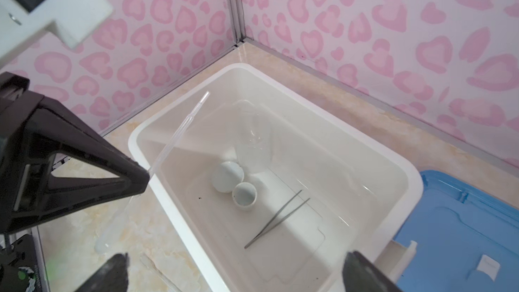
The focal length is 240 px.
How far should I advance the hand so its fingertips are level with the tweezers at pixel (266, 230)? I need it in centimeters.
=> 22.8
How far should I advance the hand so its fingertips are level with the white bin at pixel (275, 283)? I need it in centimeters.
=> 16.0
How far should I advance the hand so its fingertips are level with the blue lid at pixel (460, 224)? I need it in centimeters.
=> 19.6
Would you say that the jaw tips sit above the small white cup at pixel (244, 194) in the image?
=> no
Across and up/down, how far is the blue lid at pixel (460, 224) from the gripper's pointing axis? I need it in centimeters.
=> 34.9 to the right, 19.5 down
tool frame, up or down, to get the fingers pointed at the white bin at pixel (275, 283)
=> down
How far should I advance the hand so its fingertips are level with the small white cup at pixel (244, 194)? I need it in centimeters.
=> 27.6
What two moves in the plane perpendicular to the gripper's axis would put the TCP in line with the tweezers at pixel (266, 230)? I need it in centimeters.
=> 5.7 to the right, 23.9 down
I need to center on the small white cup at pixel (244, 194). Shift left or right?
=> right
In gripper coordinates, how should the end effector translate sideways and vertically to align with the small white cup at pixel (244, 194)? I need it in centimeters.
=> 2.3 to the right, 20.5 down
